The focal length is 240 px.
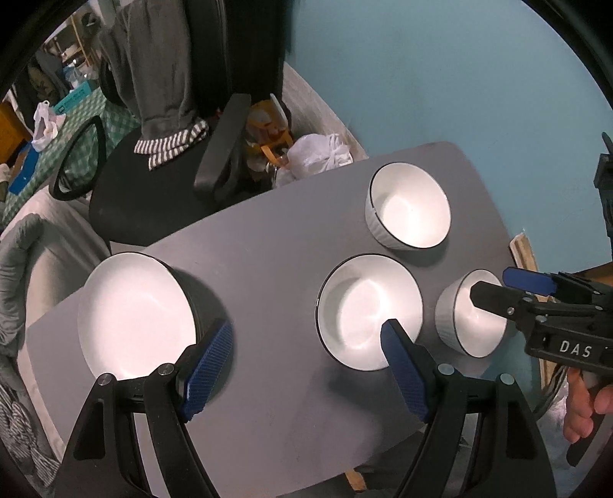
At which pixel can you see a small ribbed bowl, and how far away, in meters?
(471, 317), 0.263 meters

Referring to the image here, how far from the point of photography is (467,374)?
0.824 feet

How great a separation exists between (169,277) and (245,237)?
10.0 cm

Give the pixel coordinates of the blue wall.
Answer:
(459, 76)

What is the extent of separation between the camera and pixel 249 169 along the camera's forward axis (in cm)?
86.5

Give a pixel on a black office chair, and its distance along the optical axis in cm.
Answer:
(160, 183), 50.1 cm

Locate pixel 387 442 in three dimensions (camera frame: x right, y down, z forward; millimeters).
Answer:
(107, 241, 223)

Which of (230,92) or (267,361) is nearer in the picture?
(267,361)

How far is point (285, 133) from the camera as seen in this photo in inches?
29.43

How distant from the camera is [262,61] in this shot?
0.689 m

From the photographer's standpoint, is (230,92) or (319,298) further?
(230,92)

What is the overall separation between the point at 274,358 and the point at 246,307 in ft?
0.212

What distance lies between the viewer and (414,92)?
0.366m

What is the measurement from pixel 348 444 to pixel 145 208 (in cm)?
63.3

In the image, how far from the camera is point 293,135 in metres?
1.056

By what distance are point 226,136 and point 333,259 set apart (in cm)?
29.1

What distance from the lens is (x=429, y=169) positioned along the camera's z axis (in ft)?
1.055

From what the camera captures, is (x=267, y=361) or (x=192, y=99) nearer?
(x=267, y=361)

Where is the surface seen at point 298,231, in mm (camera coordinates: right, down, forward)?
(-8, -30, 276)

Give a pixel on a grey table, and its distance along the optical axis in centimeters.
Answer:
(267,236), 27.1 centimeters

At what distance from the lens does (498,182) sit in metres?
0.301
